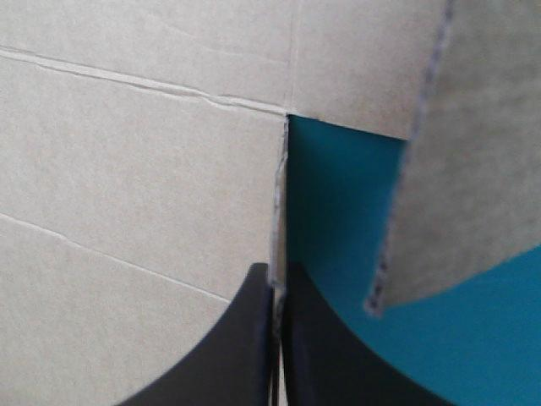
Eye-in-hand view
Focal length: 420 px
(1) What distance is pixel x=261, y=88 from the camera at? [centimetres]
Solution: 16.3cm
(2) depth from camera for pixel x=36, y=350
[centimetres]
Solution: 33.0cm
(3) Please determine how far apart pixel x=423, y=392 and pixel x=27, y=52 are. [centimetres]
Solution: 22.3cm
(4) What's the distance to pixel x=27, y=52 from the camera position? [centimetres]
Solution: 20.6cm
(5) What's the distance to pixel x=317, y=317 from the camera position? [centimetres]
Solution: 8.8cm
(6) Estimate depth: pixel x=493, y=338. [centimetres]
Solution: 16.8cm
